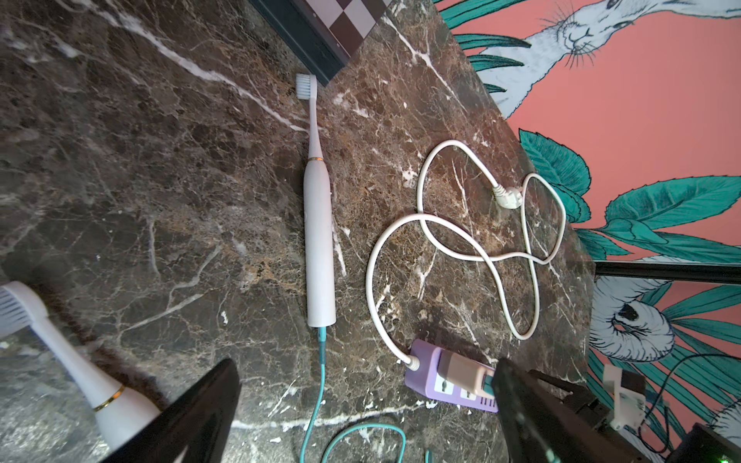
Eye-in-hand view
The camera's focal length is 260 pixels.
the purple power strip range from camera: 28 centimeters.
sideways and up-down TCP shift to the purple power strip: Right 6 centimeters, down 17 centimeters.
